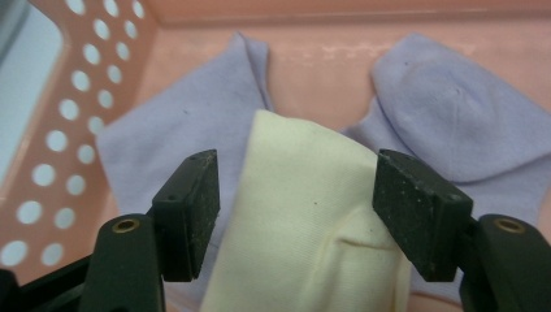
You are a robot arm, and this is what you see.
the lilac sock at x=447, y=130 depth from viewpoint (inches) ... 4.6
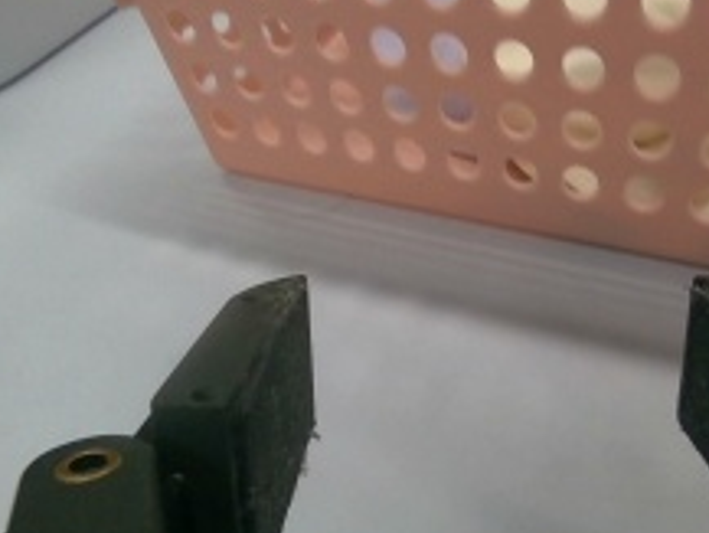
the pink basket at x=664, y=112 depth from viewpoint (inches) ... 5.5
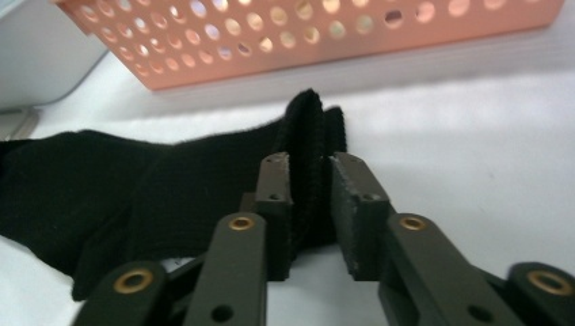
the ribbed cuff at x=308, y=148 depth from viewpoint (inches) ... 4.7
